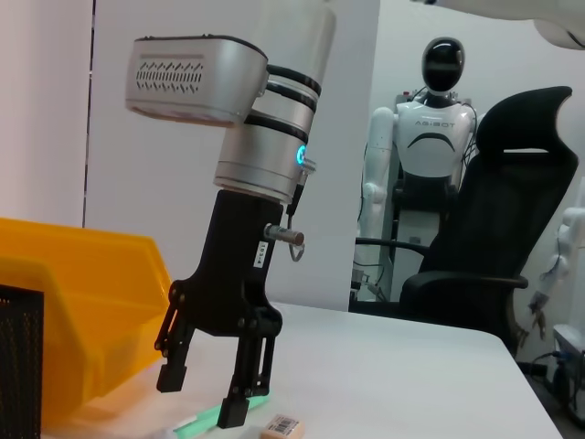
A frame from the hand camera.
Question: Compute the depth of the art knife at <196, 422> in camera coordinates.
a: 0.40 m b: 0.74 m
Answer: a

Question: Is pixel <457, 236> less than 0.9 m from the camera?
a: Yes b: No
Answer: b

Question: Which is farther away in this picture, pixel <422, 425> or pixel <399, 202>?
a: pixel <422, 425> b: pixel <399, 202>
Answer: b

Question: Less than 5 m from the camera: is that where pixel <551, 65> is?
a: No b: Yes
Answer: b

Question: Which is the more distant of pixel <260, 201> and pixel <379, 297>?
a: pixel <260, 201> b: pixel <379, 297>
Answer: b

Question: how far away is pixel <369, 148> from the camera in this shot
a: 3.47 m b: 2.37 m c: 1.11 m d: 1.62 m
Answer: b

